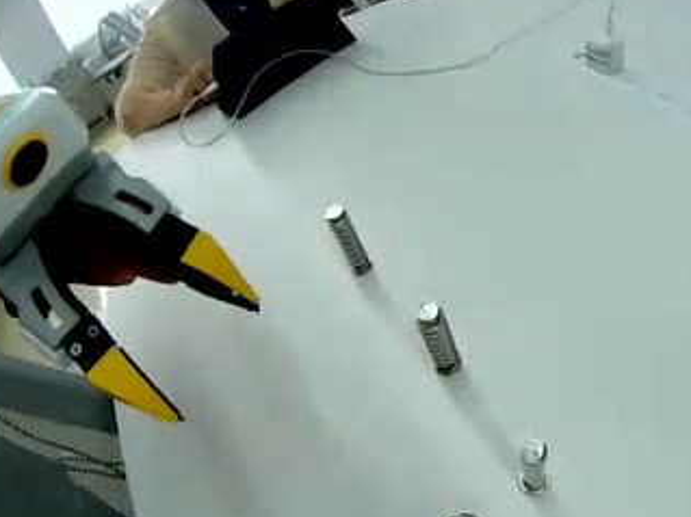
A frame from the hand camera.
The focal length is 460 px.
What is the distance between the camera and pixel (510, 50)? Tell me briefly. Answer: Looks like 20 in.
How far are pixel (464, 135) and pixel (124, 420) from each other? Tell me briefly. Answer: 15 in or so.
Roughly how much farther back than pixel (219, 505) is pixel (410, 83)? Tell me briefly. Answer: Looks like 10 in.
Pixel (373, 87) closer than 9.5 in to the lens? Write 1 for yes and 0 for no. Answer: 0
What's the additional depth of pixel (464, 135) compared with pixel (408, 260)? Tell me briefly. Answer: Pixel (464, 135) is farther by 3 in.
What is the direct line distance between pixel (219, 505) and pixel (510, 50)? Tell me briefly. Answer: Estimated: 22 in.
